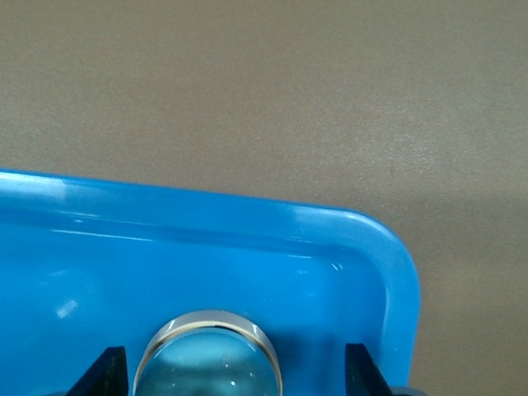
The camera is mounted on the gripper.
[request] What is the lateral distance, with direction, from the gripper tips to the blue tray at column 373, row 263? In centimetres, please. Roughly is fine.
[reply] right: 5 centimetres
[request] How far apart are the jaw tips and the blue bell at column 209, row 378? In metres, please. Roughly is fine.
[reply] 0.03 metres
